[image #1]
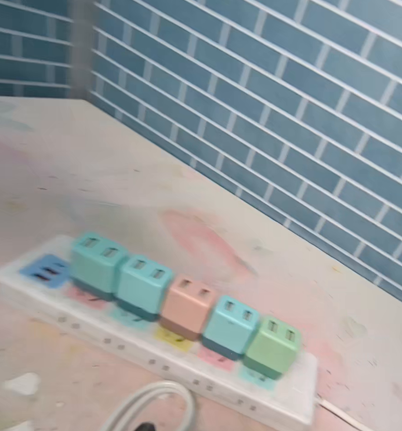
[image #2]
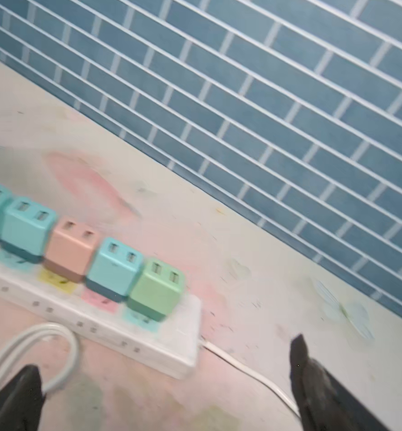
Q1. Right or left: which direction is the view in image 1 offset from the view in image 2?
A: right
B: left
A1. B

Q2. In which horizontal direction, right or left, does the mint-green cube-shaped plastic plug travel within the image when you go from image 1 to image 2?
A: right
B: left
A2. B

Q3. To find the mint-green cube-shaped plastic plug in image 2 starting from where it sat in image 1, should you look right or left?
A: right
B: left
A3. B

